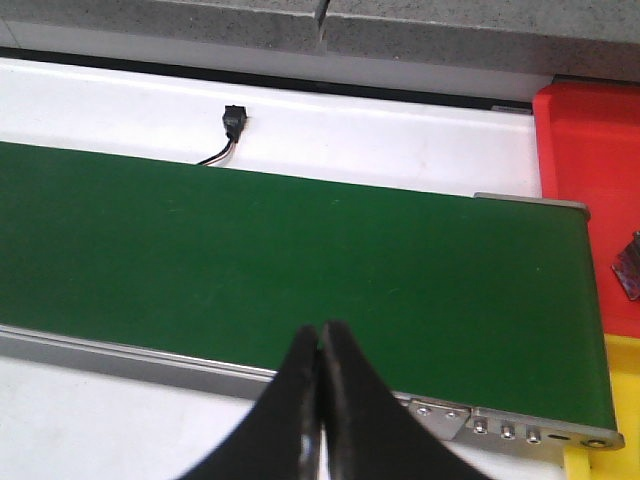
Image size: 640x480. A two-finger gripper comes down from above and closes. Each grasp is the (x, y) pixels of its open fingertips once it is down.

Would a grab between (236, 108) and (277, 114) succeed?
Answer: No

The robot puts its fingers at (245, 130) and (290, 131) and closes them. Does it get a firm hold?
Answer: No

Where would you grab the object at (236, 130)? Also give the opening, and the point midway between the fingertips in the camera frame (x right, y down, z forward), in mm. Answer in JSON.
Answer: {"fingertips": [[219, 120], [251, 125]], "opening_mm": 34, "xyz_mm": [-83, -107, 502]}

